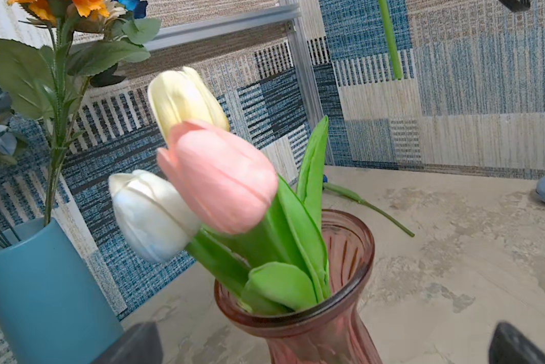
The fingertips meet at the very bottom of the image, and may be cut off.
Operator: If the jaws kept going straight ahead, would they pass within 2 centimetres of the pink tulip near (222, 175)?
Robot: no
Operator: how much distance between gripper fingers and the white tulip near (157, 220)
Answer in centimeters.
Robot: 9.6 centimetres
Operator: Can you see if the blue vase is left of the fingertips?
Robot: yes
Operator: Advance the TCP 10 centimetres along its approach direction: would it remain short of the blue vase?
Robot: yes
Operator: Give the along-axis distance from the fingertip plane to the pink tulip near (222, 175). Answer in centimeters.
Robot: 4.5 centimetres
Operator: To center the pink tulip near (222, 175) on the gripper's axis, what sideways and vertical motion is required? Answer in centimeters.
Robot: 3.4 centimetres left, then 2.3 centimetres up
